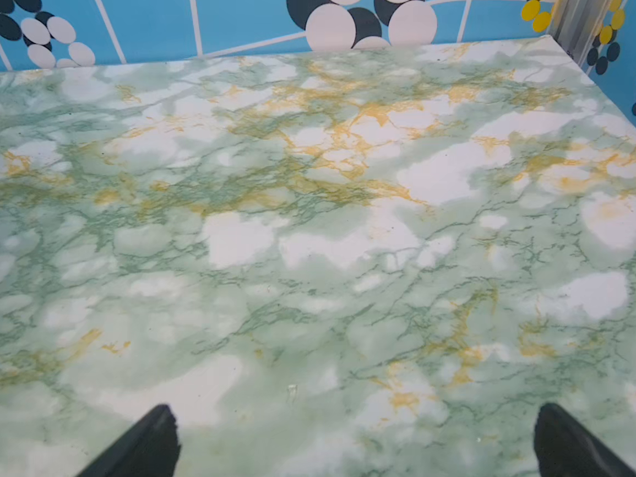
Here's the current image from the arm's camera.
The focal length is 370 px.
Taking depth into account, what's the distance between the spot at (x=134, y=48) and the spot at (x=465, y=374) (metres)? 0.430
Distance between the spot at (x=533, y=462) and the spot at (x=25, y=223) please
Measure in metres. 0.311
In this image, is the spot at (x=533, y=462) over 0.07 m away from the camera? yes
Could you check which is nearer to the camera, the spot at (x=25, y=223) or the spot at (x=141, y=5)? spot at (x=25, y=223)
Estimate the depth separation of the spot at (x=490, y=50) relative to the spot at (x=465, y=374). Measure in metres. 0.174
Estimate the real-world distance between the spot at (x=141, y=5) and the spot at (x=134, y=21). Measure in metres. 0.018
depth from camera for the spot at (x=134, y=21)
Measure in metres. 0.383
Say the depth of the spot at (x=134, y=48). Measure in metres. 0.402
